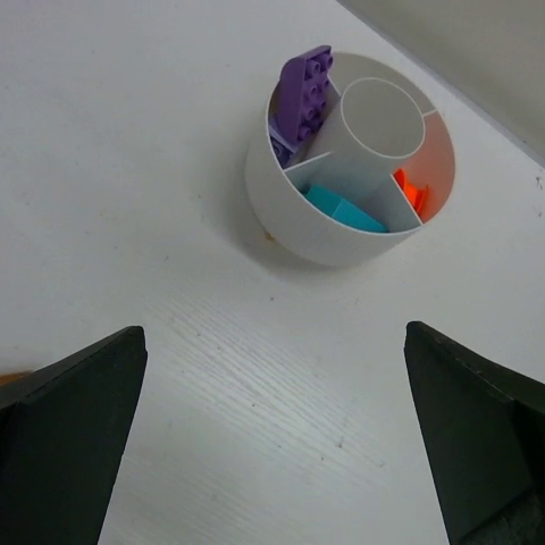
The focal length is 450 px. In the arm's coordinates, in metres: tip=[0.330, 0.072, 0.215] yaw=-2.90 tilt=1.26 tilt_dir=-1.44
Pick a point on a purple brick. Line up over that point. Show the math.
Purple brick: at (303, 97)
Where the gripper would land: (199, 395)
Error right in the image ≈ 0.045 m
Error up in the image ≈ 0.189 m
Image right, in the arm's axes = (cos(yaw), sin(yaw)) = (cos(-2.90), sin(-2.90)) = (-0.971, -0.239)
Image up, in the arm's axes = (-sin(yaw), cos(yaw)) = (0.239, -0.971)
Move = error right × image right + error up × image up = 0.045 × (-0.971, -0.239) + 0.189 × (0.239, -0.971) = (0.001, -0.194) m
Target = tip + move = (0.330, 0.072) + (0.001, -0.194) = (0.331, -0.122) m
Length of the move = √(0.001² + (-0.194)²) = 0.194 m
Lined up before moving (within 0.02 m)? 0.194 ≥ 0.02, so no
